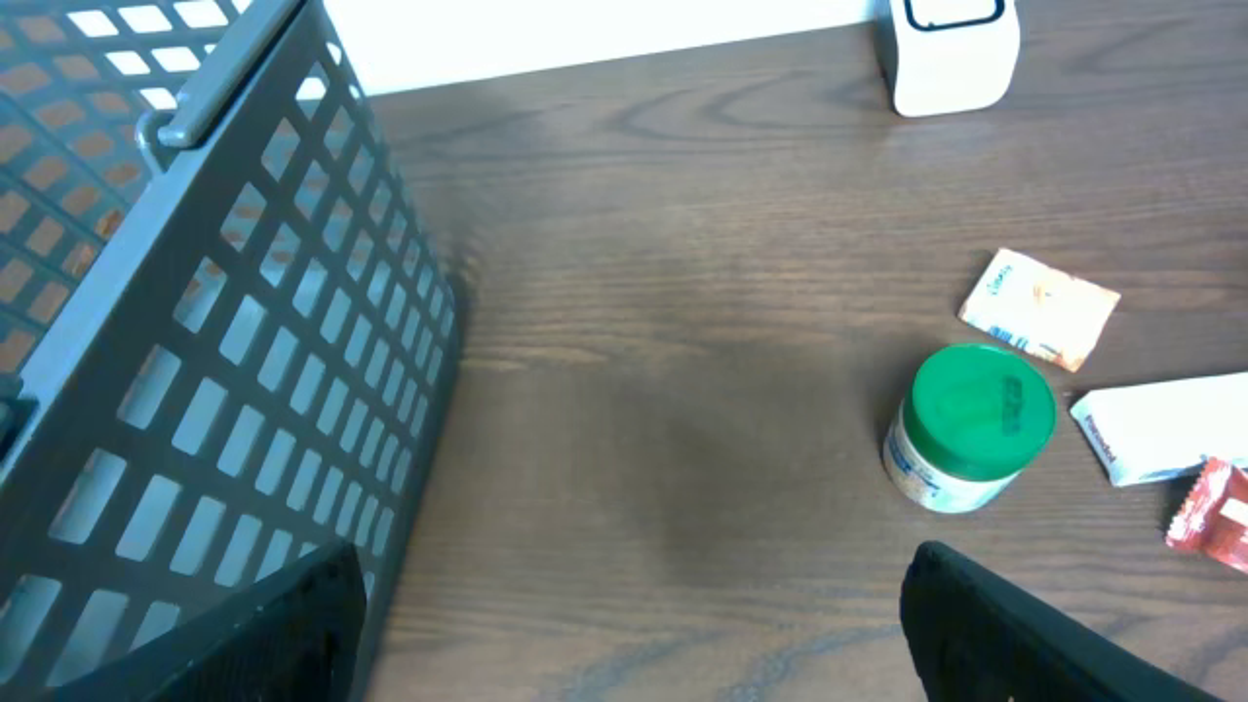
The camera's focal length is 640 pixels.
To list the orange-red packet near (1211, 519) after the green-lidded jar when naming things across the image from one edge to the other, which edge, left or right, do you begin at?
1: left
2: right
=> 1
Compared with the spot now at the image centre, does the long white package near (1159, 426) slip out of the picture later or earlier when the camera turns right?
1: earlier
2: later
=> 2
Wiping the photo from its left edge toward its right edge, which gets reached sooner, the green-lidded jar or the orange-red packet near (1211, 519)?
1: the green-lidded jar
2: the orange-red packet
=> 1
